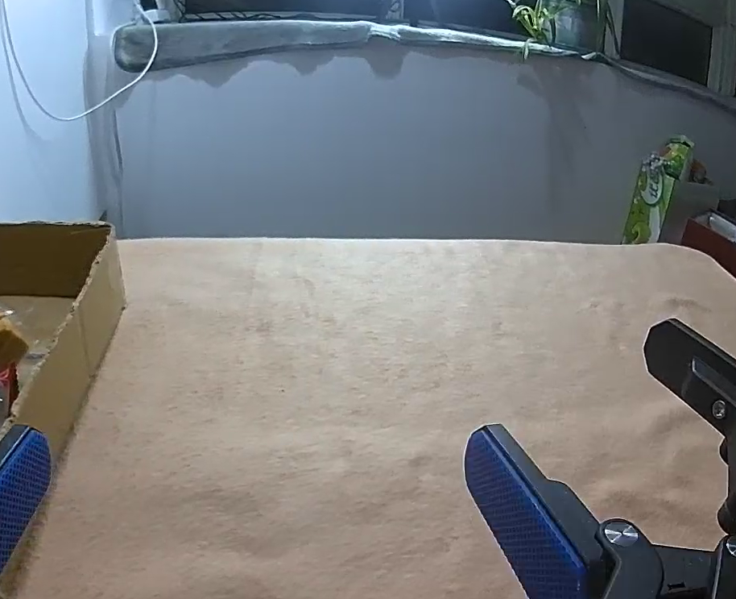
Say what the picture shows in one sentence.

The picture shows a robot gripper over a mostly bare, peach-coloured cloth surface with a cardboard box at its left side and a grey wall behind it.

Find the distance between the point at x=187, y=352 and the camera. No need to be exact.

286 mm

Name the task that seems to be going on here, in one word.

Packing

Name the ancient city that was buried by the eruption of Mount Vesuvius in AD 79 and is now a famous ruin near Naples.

The city was Pompeii.

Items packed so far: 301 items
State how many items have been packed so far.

So far, 301 items have been packed.

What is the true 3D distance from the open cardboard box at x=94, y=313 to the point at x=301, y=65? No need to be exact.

587 mm

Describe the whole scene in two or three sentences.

A surface covered with a plain peach-coloured cloth fills most of the view, with an open cardboard box holding a few items at the left edge. Black gripper fingers, some with blue textured pads, reach in from the bottom and right. Behind the surface are a grey wall, a ledge with a green plant on it, and a green and white carton off to the right.

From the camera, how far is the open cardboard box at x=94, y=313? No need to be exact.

249 mm

